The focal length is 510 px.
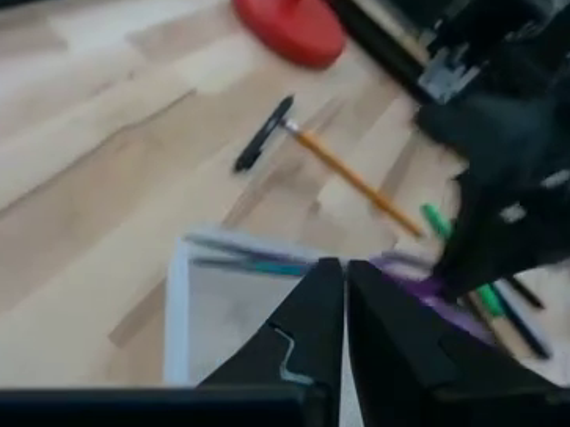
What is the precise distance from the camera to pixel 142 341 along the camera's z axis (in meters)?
0.300

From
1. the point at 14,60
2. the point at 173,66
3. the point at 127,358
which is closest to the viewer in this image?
the point at 127,358

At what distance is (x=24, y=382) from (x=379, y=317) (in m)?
0.238

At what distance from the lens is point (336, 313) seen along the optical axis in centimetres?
7.9

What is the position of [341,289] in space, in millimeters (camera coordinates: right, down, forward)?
(10, 13, 89)

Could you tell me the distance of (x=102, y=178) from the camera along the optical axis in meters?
0.354

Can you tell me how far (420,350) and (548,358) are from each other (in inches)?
21.65

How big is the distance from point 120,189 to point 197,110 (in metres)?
0.127

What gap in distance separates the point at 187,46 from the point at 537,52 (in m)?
0.415

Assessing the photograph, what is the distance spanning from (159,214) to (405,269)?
24.1 centimetres

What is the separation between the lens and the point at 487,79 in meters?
0.669

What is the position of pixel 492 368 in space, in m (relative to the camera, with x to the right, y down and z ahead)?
(0.025, 0.019, 0.062)

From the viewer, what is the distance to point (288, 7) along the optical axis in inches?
24.32

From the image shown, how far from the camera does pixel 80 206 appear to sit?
33.1cm

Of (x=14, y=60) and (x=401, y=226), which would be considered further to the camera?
(x=401, y=226)

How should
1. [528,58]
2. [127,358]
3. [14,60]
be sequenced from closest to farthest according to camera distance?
[127,358] → [14,60] → [528,58]

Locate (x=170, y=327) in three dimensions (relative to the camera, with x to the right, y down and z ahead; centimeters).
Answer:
(-6.8, 6.7, 30.7)

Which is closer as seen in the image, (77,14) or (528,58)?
(77,14)

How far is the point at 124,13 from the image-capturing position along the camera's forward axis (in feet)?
1.577

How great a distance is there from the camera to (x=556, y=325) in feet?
1.912

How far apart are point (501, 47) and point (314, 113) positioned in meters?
0.274

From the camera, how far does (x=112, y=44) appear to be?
1.452 ft
